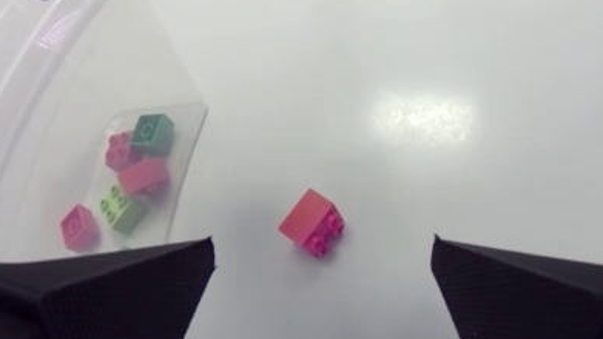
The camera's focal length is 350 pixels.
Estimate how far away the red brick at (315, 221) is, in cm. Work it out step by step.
Actual size ≈ 3.1 cm
Edges: (298, 245), (331, 202)
Size in the image = √((331 - 298)² + (245 - 202)²) = 54 px
Depth = focal length · actual size / size in the image = 350 · 3.1 / 54 = 20.1 cm
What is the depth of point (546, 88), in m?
0.235
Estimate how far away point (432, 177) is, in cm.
22.7
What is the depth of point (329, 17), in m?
0.327
